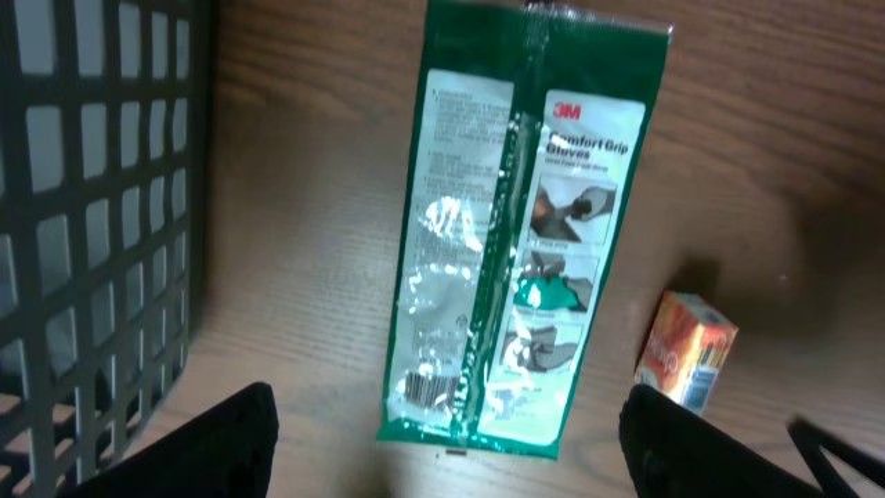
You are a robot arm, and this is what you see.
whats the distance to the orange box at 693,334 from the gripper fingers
Approx. 0.221 m.
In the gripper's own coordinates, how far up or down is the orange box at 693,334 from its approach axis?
Down by 0.087 m.
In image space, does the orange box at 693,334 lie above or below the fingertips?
Above.
